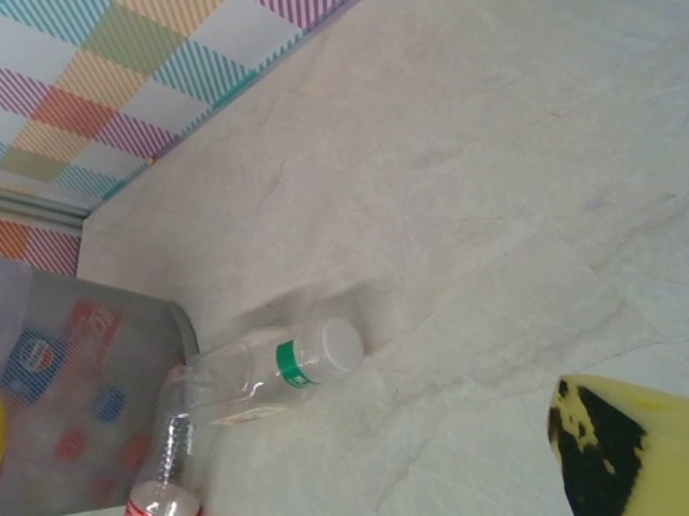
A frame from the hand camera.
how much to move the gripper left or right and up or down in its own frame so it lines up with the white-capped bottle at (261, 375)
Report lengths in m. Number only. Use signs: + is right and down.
[-0.006, 0.219]
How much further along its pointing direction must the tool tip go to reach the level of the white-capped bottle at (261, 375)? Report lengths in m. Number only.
0.234
